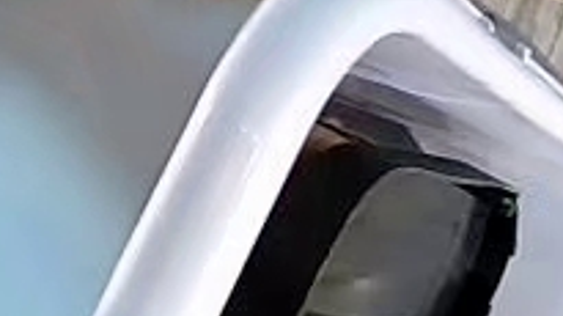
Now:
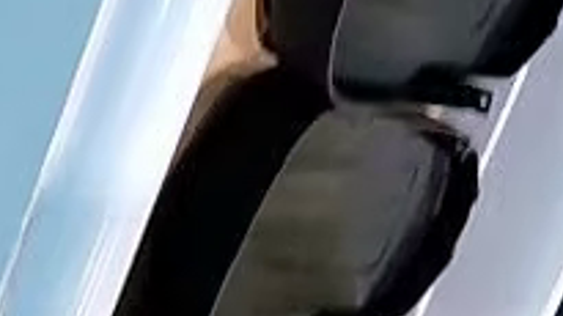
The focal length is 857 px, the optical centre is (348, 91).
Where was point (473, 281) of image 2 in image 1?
out of view
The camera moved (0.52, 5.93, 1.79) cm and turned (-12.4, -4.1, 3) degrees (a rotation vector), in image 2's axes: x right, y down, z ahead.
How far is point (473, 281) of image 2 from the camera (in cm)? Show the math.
In image 1: out of view, so can't triangulate
Depth by eye ≈ 60.6 cm
